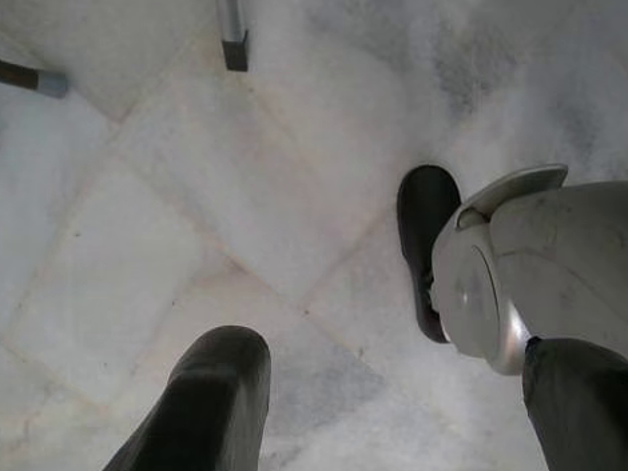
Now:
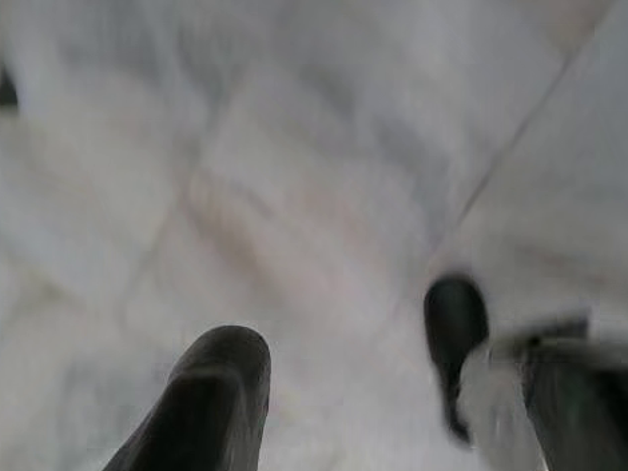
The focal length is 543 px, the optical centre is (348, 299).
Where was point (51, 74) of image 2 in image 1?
[290, 40]
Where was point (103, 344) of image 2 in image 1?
[279, 331]
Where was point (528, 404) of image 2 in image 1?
on the gripper
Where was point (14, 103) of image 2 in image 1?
[242, 62]
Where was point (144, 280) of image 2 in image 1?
[338, 275]
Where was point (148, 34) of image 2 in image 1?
[404, 21]
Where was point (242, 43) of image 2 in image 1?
[499, 54]
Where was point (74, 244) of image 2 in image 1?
[272, 224]
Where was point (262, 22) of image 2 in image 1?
[525, 37]
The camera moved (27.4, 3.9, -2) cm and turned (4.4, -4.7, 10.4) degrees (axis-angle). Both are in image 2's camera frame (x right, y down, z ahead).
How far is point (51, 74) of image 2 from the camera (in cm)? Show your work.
Match in image 1: (290, 40)
Lens distortion: small
With the camera's turn undone = (290, 40) rotated by (-4.4, 4.7, -10.4) degrees = (295, 101)
Parallax in x = 295 − 51 = 244 px
Pixels from centre = 295 − 348 = -53 px
Depth = (focal length × move right − pixels from centre × move ahead) / parallax = (543 × 27.4 − (-53) × (-2)) / 244 = (14878.2 − 106) / 244 = 14772.2 / 244 = 60.5 cm
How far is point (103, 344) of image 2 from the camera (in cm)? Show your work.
Match in image 1: (279, 331)
Lens distortion: small
With the camera's turn undone = (279, 331) rotated by (-4.4, 4.7, -10.4) degrees = (334, 381)
Parallax in x = 334 − 103 = 231 px
Pixels from centre = 334 − 348 = -14 px
Depth = (focal length × move right − pixels from centre × move ahead) / parallax = (543 × 27.4 − (-14) × (-2)) / 231 = (14878.2 − 28) / 231 = 14850.2 / 231 = 64.3 cm
